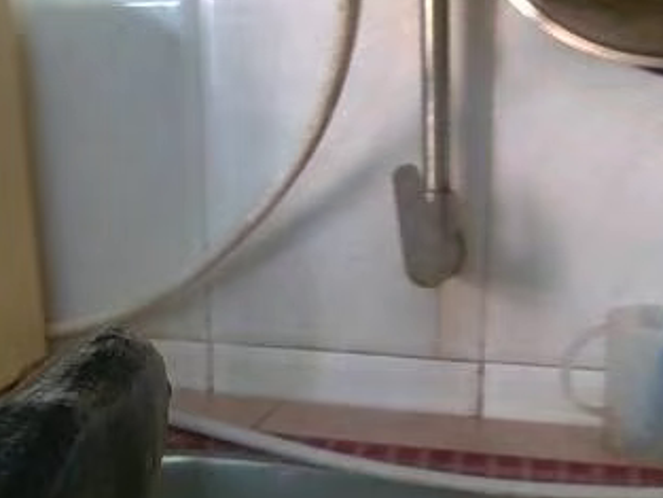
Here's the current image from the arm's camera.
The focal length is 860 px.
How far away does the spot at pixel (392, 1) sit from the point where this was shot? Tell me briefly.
0.525 metres.
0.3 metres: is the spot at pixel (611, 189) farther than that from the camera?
yes
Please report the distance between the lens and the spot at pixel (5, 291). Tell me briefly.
Close to 0.546 metres.
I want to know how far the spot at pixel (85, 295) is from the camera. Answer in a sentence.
The depth is 0.607 metres.
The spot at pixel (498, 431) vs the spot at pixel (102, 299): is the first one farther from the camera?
no
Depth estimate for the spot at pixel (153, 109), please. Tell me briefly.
Close to 0.579 metres.
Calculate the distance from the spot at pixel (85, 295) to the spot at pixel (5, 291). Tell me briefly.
About 0.070 metres.
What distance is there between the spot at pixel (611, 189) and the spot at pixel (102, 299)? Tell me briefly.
Estimated: 0.349 metres.
